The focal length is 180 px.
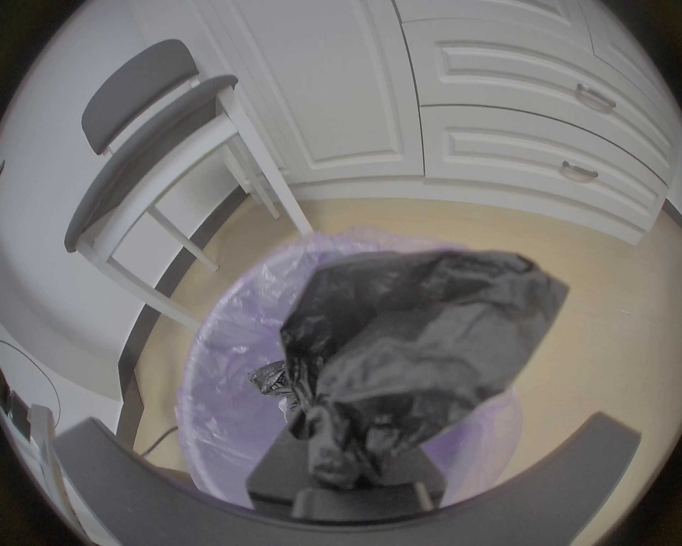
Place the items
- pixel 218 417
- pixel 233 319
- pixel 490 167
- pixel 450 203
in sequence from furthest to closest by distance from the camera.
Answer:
pixel 450 203, pixel 490 167, pixel 233 319, pixel 218 417

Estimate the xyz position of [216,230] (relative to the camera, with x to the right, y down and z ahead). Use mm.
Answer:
(-690, -239, 894)

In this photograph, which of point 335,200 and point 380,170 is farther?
point 335,200

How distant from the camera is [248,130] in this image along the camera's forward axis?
224 mm

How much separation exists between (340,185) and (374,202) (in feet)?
0.429

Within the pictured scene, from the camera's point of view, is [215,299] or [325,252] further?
[215,299]

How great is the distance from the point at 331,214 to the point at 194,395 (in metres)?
0.588

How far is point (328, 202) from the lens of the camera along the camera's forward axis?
0.659 metres

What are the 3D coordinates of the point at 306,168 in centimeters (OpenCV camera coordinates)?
(-11.7, -35.6, 56.9)

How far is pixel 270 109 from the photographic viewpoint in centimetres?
40.8

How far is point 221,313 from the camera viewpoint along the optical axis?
0.540 feet

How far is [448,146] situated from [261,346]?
0.531 meters

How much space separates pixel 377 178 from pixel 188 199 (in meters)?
0.906

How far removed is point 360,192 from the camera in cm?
58.0

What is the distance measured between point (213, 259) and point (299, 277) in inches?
30.75

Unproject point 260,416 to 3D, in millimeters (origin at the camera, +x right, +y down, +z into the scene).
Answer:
(-81, 145, 149)

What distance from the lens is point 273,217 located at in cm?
70.9

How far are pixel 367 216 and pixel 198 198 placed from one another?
875mm

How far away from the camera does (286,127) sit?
45.0 cm

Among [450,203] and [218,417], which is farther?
[450,203]

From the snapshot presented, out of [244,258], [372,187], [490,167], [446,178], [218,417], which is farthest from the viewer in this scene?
[244,258]

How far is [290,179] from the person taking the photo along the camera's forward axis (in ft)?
2.095

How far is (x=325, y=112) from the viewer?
1.248 ft
